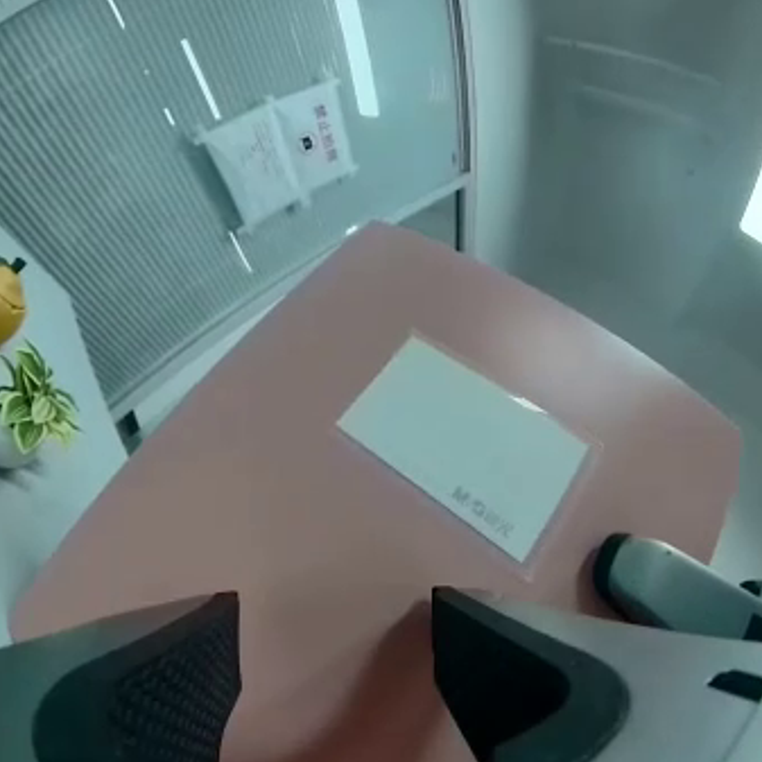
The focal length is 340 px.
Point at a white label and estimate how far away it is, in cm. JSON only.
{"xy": [464, 442], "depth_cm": 9.2}
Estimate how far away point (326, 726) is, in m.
0.066
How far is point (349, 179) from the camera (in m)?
1.085
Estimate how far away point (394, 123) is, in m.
1.006
